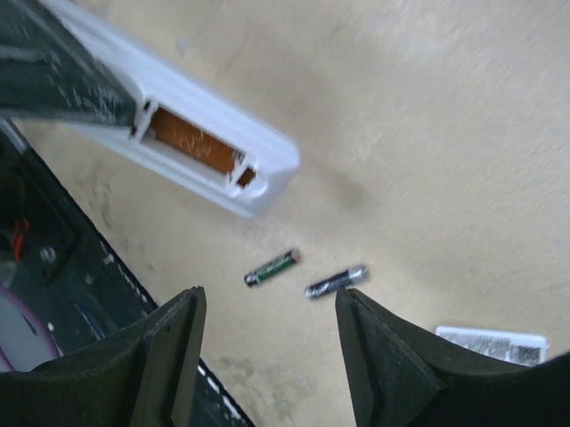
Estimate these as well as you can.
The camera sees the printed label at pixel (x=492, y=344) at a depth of 22 centimetres.
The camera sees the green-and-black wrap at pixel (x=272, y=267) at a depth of 27 centimetres.
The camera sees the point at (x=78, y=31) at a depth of 15 centimetres.
